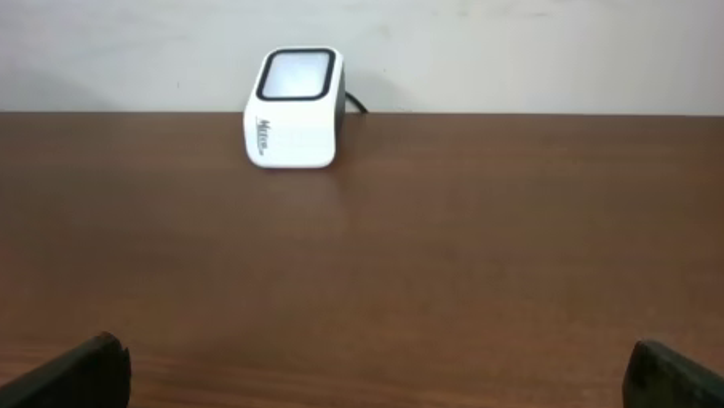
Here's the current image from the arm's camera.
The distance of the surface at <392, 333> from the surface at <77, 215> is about 0.32 m.
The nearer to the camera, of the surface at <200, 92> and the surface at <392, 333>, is the surface at <392, 333>.
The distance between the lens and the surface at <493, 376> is 0.30 m.
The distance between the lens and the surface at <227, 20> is 0.61 m.
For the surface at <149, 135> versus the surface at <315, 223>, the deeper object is the surface at <149, 135>.
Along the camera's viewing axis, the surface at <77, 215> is 0.48 m out.
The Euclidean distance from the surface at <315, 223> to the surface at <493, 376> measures 0.20 m.
